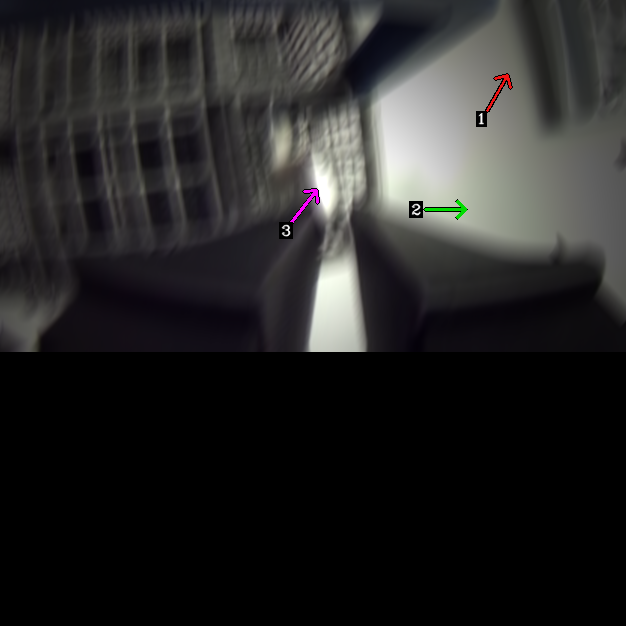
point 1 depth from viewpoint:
0.30 meters
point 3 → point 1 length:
0.30 meters
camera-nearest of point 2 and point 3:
point 3
